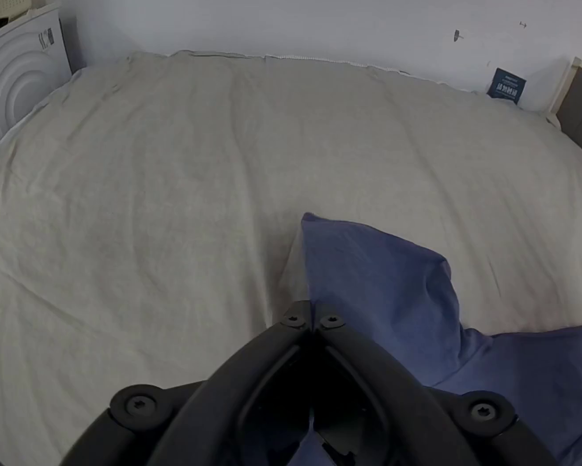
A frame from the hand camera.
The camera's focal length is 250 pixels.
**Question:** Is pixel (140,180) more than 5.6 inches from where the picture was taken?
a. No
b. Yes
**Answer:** b. Yes

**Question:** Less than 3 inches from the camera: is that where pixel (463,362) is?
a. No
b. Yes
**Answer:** a. No

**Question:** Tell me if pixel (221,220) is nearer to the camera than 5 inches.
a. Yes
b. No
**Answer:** b. No

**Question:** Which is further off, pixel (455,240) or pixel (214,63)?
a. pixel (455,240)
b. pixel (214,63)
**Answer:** b. pixel (214,63)

